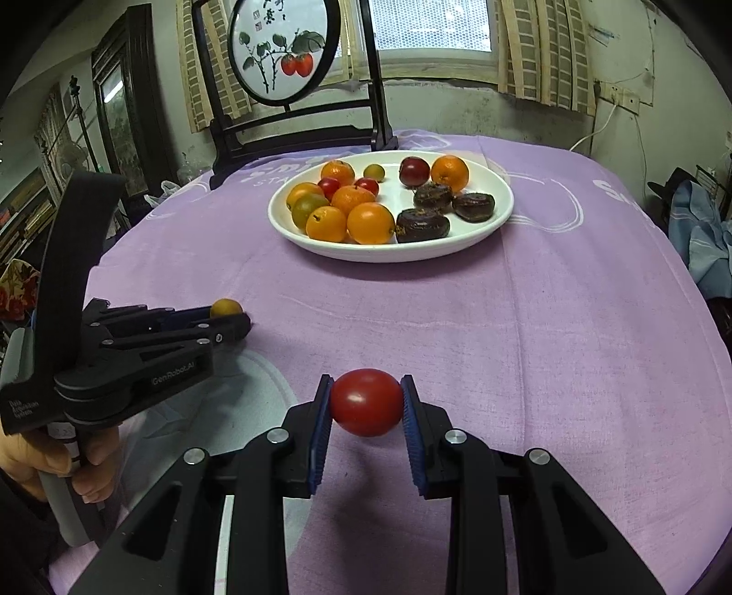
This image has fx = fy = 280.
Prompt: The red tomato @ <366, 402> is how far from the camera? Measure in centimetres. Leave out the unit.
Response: 10.0

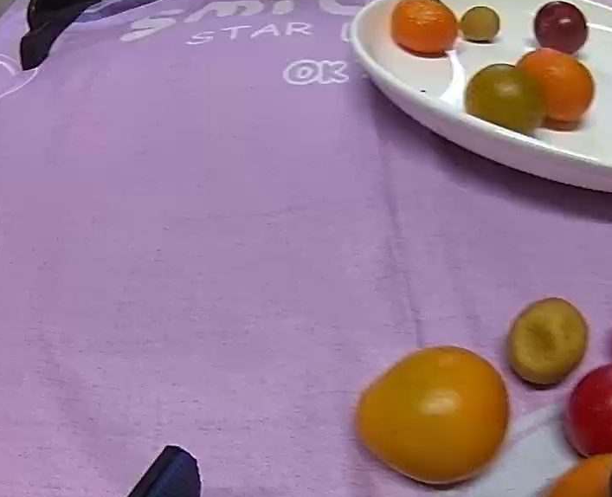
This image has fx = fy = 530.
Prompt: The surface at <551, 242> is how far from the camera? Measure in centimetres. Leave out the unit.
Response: 20.1

